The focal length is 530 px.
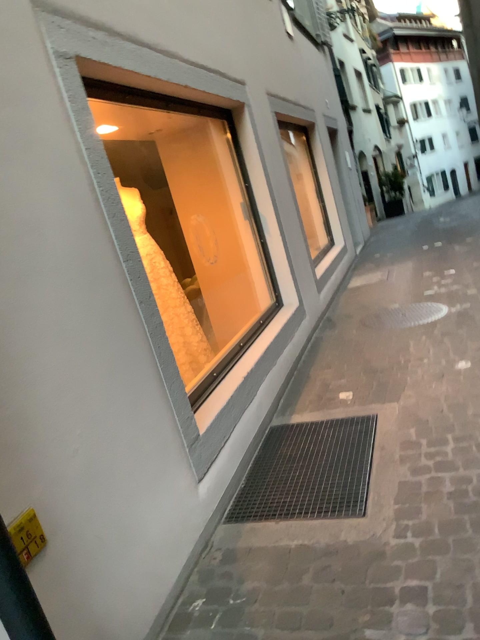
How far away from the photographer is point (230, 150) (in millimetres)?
4395

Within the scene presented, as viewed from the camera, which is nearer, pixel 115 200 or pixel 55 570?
pixel 55 570

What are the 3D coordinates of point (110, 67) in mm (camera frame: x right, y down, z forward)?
(-583, -1113, 2420)

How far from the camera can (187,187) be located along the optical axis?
4504 millimetres

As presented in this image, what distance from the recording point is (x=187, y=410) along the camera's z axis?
2.42 metres

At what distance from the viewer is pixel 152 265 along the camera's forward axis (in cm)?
423

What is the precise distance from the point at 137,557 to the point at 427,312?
127 inches

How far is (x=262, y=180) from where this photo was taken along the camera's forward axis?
4.46 m

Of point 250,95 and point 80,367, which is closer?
point 80,367

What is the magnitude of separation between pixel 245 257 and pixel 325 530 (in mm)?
2759

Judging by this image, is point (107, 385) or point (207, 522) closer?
point (107, 385)

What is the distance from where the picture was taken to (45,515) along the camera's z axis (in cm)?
148

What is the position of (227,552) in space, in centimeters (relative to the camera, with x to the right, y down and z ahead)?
(-5, 98, 217)

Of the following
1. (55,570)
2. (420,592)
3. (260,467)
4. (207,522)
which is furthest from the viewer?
(260,467)

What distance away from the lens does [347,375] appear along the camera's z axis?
3566 millimetres

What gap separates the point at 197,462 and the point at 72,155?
138cm

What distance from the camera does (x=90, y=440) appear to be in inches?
67.6

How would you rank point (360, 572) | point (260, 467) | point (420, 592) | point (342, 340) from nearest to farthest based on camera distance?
point (420, 592), point (360, 572), point (260, 467), point (342, 340)

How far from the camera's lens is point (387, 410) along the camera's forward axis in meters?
2.93

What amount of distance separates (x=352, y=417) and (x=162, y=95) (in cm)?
219

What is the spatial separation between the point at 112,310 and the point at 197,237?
2.61 metres

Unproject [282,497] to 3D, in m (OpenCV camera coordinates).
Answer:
(0.20, 0.84, 2.44)

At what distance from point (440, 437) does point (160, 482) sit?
4.36ft
